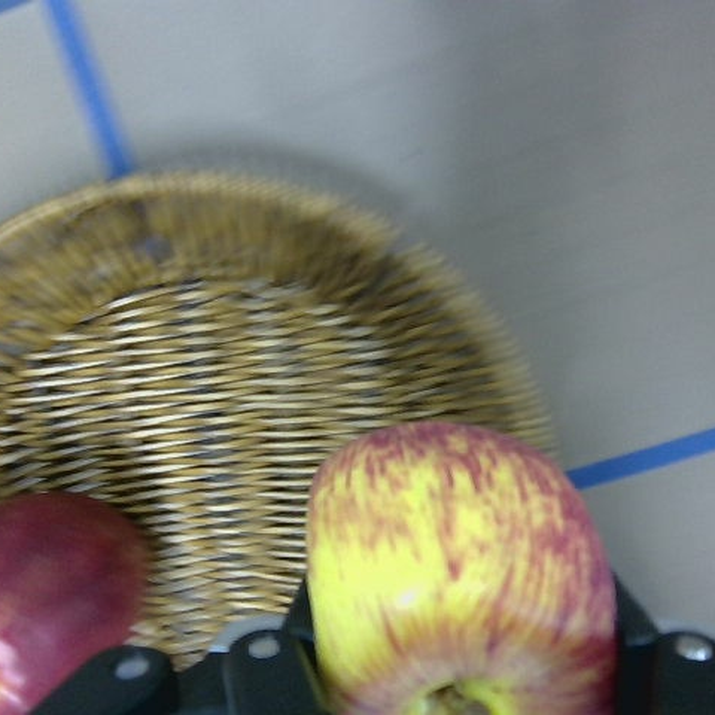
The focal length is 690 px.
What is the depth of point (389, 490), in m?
0.13
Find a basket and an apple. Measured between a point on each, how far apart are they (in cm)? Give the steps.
Basket: pixel (161, 343), depth ~ 26.9 cm
Apple: pixel (462, 589), depth ~ 11.6 cm
Difference in the image plane ~ 11.1 cm
Depth difference = 26.9 - 11.6 = 15.3 cm
Straight-line distance = sqrt(difference in the image plane**2 + depth difference**2) = sqrt(11.1**2 + 15.3**2) = 18.9 cm
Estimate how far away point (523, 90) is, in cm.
26.9
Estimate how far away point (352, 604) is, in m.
0.12
